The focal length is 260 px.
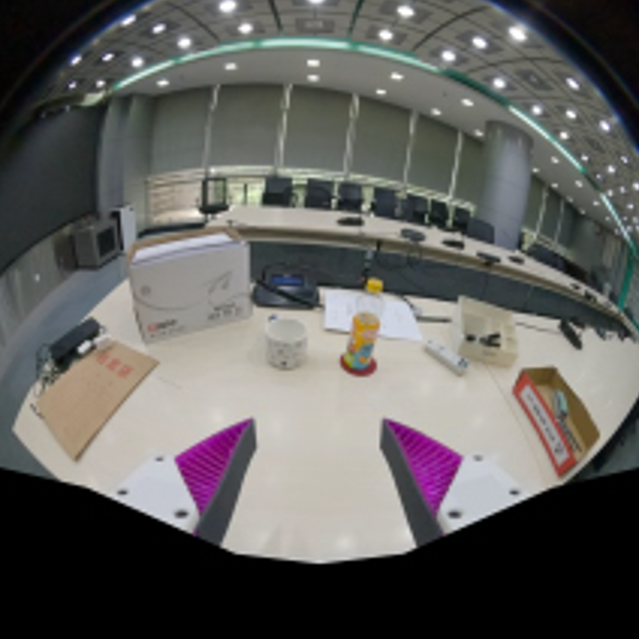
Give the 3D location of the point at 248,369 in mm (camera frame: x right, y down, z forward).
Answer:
(-159, 111, 571)

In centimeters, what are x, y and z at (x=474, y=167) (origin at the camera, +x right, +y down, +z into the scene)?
(394.5, -390.8, 495.9)

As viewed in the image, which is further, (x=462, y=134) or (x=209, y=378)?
(x=462, y=134)

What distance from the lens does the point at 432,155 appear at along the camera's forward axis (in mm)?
4765

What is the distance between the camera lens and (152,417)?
41.2 centimetres

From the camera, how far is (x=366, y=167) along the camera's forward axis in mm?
4814

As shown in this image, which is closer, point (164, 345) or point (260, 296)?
point (164, 345)

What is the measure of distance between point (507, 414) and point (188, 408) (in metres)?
0.733

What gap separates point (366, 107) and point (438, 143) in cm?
190.5

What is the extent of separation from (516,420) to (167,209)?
19.374 feet

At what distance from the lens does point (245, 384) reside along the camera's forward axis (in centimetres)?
52.9

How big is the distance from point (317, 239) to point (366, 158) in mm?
4108

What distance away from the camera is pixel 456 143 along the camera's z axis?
15.075 ft

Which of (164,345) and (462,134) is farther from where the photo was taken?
(462,134)

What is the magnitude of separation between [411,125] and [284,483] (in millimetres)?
6385

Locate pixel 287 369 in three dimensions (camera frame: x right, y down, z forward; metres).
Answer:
(-0.071, 0.111, 0.583)

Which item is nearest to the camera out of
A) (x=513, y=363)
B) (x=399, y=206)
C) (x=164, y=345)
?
(x=164, y=345)

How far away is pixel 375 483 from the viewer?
1.197 feet

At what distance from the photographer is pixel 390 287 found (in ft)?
7.274

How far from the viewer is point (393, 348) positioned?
0.692 meters

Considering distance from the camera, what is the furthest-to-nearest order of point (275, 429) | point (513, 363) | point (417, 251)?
point (417, 251)
point (513, 363)
point (275, 429)

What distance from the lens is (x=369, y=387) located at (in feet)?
1.841

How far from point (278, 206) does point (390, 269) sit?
10.199 ft
